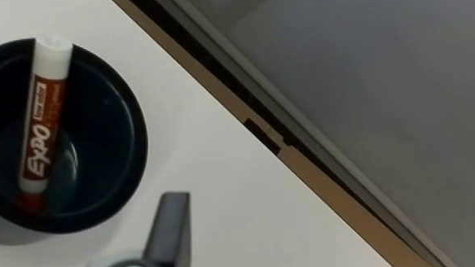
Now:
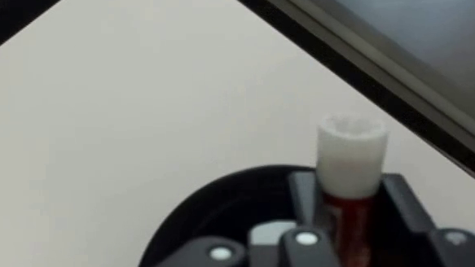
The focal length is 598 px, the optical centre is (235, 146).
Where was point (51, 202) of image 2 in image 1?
out of view
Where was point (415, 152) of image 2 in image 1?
[151, 53]
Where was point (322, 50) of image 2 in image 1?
out of view
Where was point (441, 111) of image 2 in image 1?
[194, 21]
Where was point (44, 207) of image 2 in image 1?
out of view
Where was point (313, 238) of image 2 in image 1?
on the gripper
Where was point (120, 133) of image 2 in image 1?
out of view
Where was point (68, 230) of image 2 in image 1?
out of view
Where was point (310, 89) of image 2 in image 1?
out of view
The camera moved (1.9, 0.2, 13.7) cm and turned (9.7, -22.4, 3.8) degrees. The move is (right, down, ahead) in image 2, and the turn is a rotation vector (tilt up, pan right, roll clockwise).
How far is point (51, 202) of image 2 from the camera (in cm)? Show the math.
Same point in image 1: out of view, so can't triangulate
Depth ≈ 27.0 cm
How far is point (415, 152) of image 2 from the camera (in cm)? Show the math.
Same point in image 1: (151, 53)
Lens distortion: small
Without the rotation = (151, 53) rotated by (-9.7, 22.4, -3.8) degrees = (386, 153)
Parallax in x = 386 − 415 = -29 px
Pixels from centre = 386 − 235 = 151 px
Depth = (focal length × move right − pixels from centre × move ahead) / parallax = (598 × 1.9 − 151 × 13.7) / (-29) = (1136.2 − 2068.7) / (-29) = -932.5 / (-29) = 32.2 cm
